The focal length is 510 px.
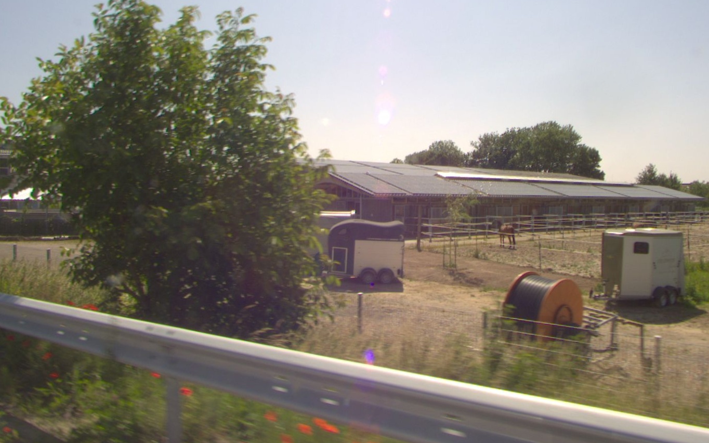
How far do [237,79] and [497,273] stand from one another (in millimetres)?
18690

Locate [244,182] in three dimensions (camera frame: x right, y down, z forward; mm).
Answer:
(-1582, -544, 7385)

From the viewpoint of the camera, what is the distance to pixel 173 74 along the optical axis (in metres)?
6.99

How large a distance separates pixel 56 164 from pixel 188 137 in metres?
1.72

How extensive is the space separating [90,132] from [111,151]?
2.91ft

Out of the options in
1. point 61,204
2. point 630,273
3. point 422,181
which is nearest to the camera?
point 61,204

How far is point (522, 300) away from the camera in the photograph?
34.1 ft

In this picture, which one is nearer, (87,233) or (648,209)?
(87,233)

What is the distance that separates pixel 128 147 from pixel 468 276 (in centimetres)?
1868

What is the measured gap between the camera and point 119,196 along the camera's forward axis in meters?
6.52

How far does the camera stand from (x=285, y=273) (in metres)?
7.16

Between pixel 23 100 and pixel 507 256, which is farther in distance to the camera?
pixel 507 256

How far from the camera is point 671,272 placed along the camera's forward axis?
62.5 feet

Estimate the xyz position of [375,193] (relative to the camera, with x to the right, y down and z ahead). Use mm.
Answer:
(1668, -2148, 40980)

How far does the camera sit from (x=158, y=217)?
19.2 feet

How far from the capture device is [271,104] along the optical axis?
713 cm

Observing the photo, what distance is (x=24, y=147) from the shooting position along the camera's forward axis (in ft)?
23.2

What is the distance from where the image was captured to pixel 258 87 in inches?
267

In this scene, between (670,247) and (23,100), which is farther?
(670,247)

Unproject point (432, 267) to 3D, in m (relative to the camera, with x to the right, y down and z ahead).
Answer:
(3.85, 2.18, 25.21)

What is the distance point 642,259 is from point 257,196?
16137 millimetres

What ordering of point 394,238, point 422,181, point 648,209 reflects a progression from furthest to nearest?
point 648,209, point 422,181, point 394,238

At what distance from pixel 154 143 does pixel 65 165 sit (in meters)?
1.79
